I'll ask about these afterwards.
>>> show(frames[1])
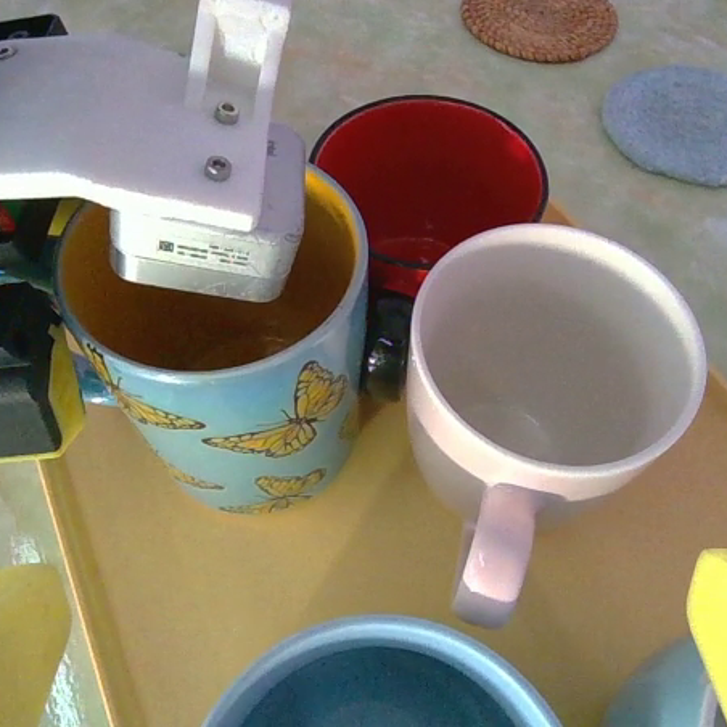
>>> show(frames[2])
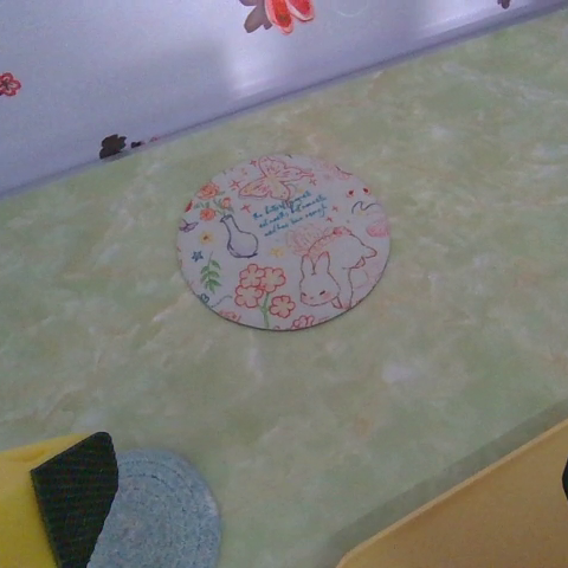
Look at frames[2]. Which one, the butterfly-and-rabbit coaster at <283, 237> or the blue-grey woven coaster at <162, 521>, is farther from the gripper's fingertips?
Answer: the butterfly-and-rabbit coaster
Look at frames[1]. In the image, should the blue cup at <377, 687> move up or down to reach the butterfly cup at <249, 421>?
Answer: up
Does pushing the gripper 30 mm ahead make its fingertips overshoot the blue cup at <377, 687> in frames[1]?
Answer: no
